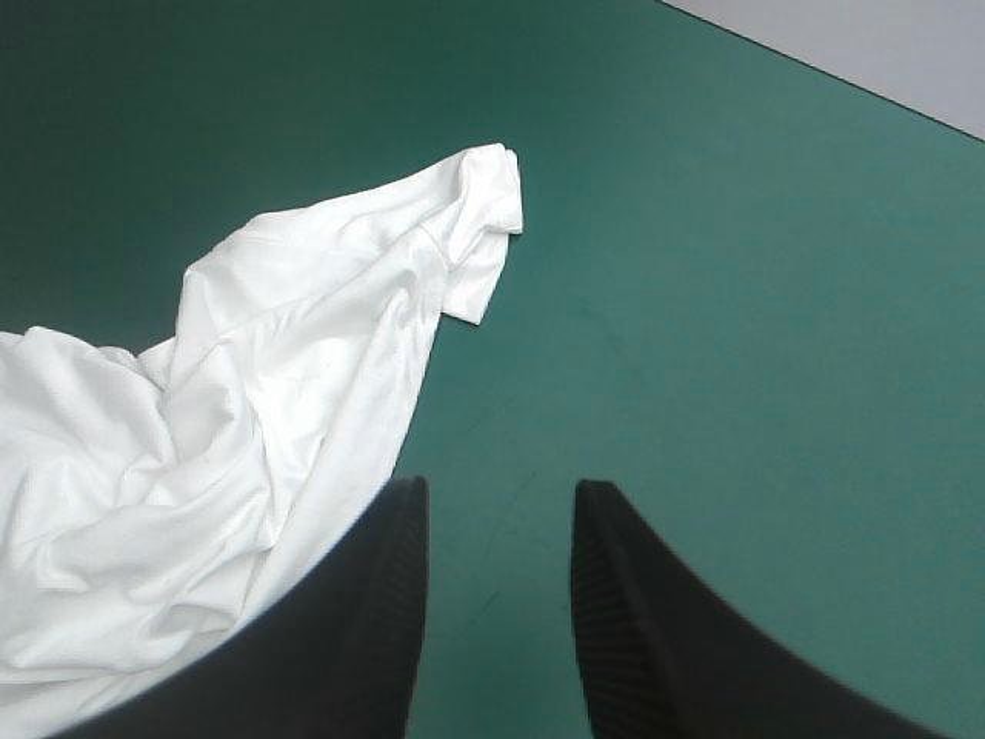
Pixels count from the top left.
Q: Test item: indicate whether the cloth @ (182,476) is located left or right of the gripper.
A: left
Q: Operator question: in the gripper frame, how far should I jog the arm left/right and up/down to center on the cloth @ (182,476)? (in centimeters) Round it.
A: left: 15 centimetres, down: 12 centimetres
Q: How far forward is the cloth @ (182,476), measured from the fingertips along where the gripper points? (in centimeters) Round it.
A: 22 centimetres
